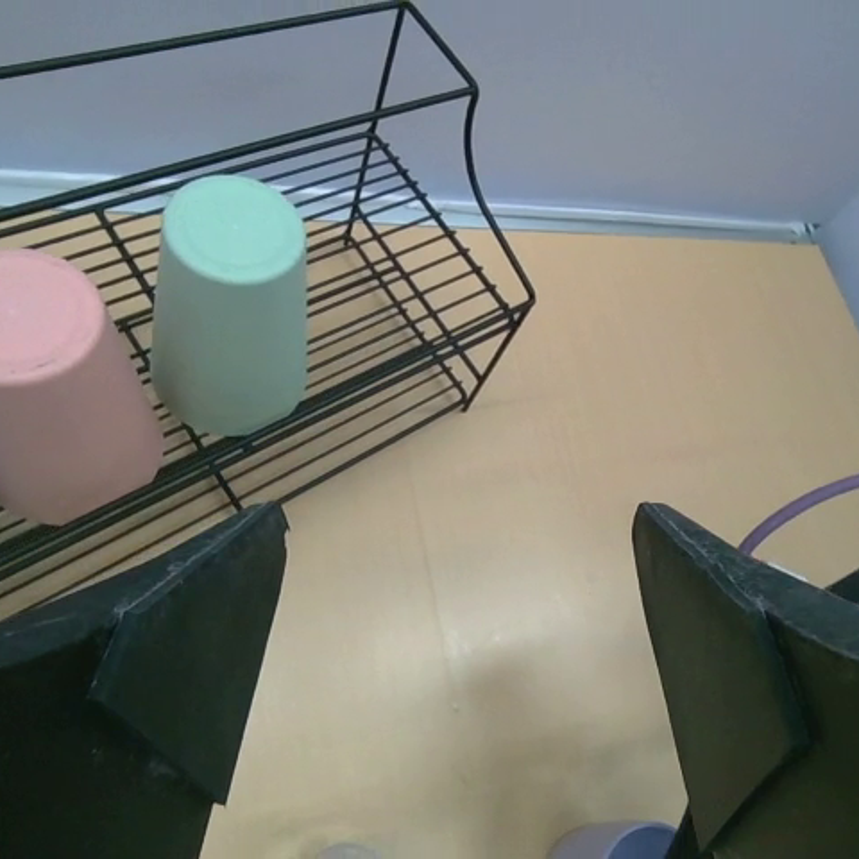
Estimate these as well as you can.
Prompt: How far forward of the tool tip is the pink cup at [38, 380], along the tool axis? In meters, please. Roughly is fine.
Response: 0.09 m from the fingertips.

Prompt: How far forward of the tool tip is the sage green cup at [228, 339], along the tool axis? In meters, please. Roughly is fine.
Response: 0.16 m from the fingertips.

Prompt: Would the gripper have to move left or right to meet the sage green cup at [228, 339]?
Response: The answer is left.

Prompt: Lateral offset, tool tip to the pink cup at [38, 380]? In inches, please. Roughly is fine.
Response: Just about 6 in to the left.

